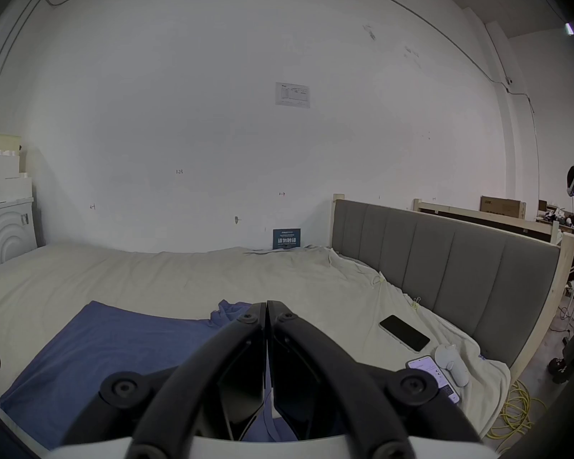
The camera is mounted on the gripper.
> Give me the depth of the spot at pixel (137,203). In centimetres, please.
97.9cm.
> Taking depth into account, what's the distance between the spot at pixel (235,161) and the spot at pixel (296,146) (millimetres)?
375mm.
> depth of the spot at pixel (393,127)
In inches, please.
51.7in.
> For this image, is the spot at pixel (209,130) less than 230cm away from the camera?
Yes.
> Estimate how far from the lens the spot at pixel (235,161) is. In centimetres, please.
109.1cm.
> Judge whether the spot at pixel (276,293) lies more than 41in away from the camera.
No.
